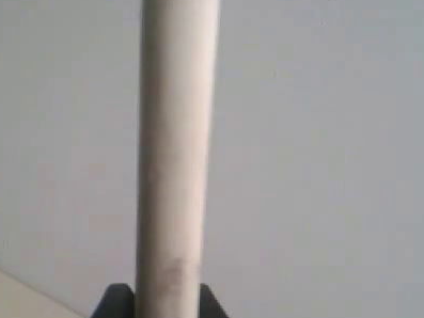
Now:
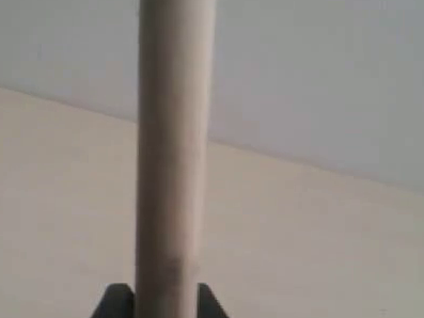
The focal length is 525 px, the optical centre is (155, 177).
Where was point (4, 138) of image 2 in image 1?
out of view
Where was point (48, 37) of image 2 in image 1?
[20, 240]
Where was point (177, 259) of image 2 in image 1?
moved
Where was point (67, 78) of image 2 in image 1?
[31, 271]
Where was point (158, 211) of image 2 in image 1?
moved
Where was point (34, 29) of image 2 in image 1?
[11, 232]
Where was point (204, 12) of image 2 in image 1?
moved
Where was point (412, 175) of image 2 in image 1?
out of view
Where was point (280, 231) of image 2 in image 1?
out of view
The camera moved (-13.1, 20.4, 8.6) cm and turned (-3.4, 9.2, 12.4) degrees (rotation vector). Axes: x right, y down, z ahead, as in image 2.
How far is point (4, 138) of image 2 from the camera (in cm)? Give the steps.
In image 1: out of view, so can't triangulate
Estimated depth ≈ 42.5 cm
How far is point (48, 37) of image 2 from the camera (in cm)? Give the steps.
In image 1: (20, 240)
Lens distortion: small
With the camera's turn undone = (20, 240) rotated by (3.4, -9.2, -12.4) degrees = (-58, 249)
Disparity in y = 249 - 37 = 212 px
Pixels from centre = 249 - 177 = 72 px
Depth = (focal length × move down - pixels from centre × move ahead) / disparity = (525 × 20.4 - 72 × 8.6) / 212 = (10710 - 619.2) / 212 = 10090.8 / 212 = 47.6 cm
